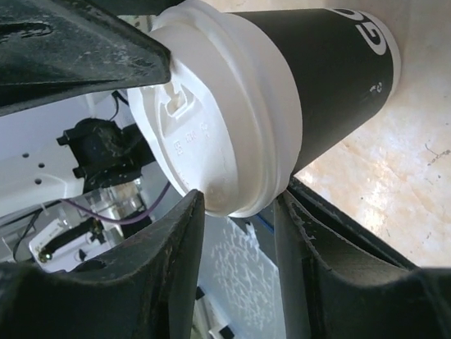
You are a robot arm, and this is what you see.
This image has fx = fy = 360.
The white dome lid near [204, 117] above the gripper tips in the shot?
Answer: Yes.
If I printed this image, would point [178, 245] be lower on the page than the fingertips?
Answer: Yes.
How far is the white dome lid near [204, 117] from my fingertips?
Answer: Something like 0.044 m.
